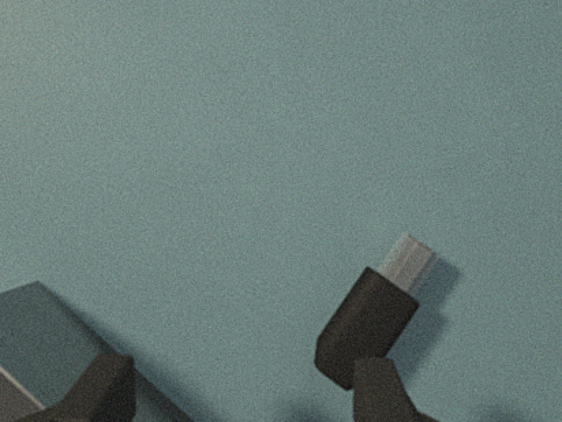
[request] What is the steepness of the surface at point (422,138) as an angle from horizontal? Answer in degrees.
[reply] About 0°
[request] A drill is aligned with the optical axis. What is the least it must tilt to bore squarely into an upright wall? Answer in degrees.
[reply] About 88°
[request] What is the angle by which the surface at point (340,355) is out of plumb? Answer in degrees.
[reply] About 88°
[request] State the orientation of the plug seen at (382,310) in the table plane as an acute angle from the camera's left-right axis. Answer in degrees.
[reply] About 55°
